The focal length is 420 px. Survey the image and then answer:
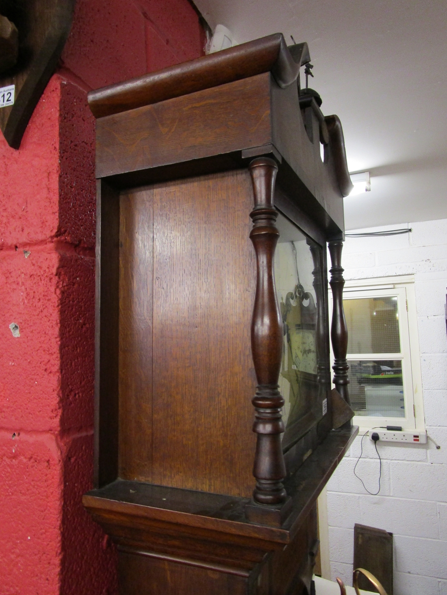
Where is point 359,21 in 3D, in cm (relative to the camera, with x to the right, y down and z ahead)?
(36, -74, 113)

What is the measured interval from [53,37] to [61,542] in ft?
2.49

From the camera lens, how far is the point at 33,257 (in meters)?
0.68

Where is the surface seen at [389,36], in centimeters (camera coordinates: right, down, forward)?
(47, -75, 121)

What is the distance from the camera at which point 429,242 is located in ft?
10.8

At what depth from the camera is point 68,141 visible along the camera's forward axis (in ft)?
2.29

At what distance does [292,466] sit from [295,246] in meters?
0.39

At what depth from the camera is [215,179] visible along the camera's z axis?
62 centimetres

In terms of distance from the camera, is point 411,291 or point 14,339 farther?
point 411,291

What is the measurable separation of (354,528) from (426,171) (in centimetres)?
264

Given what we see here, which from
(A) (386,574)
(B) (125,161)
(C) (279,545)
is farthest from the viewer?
(A) (386,574)

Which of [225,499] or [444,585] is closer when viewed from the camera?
[225,499]

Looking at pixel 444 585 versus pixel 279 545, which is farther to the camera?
pixel 444 585

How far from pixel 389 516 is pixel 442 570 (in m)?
0.48

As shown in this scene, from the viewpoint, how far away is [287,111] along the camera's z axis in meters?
0.62

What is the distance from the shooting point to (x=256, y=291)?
21.4 inches

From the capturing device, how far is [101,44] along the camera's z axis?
0.78m

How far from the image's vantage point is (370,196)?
2.60 meters

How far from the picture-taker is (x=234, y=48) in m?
0.55

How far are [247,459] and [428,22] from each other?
1.25 meters

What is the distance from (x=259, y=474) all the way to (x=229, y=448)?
0.28ft

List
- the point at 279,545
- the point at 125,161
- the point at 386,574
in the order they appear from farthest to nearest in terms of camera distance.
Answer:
the point at 386,574 → the point at 125,161 → the point at 279,545

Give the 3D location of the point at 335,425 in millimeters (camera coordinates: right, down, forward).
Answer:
(266, 306, 999)
